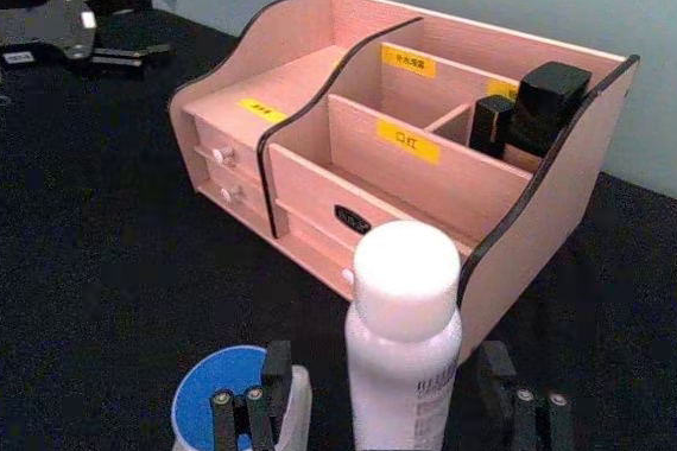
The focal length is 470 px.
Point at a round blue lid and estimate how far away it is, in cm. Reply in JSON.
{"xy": [231, 368], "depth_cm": 22.4}
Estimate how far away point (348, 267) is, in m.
0.33
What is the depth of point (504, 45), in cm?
34.2
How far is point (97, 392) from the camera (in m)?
0.27
